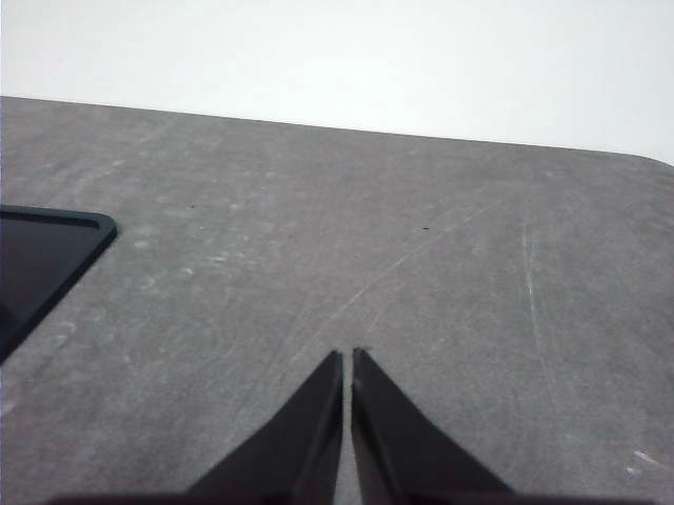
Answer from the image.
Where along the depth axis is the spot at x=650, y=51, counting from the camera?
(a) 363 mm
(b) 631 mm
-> (b)
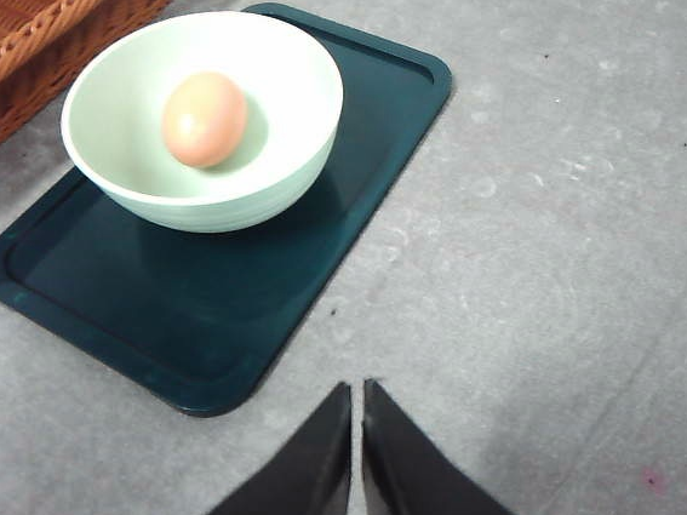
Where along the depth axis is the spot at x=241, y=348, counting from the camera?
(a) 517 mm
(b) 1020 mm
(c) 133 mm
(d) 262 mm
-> (d)
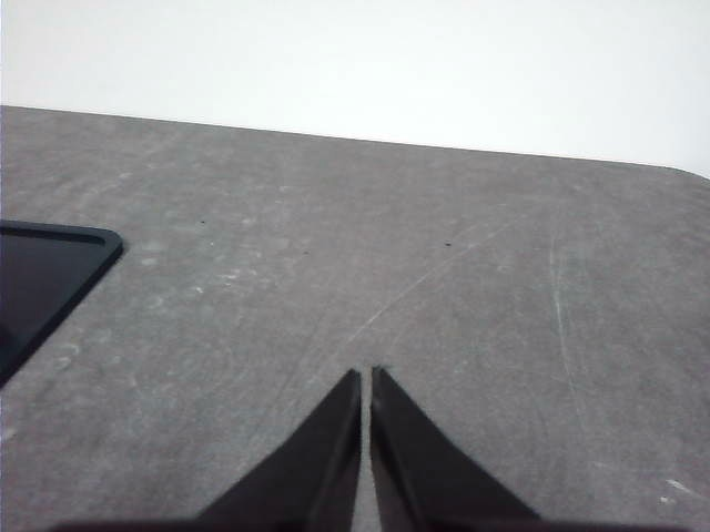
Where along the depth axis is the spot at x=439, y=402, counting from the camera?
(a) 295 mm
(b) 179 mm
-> (a)
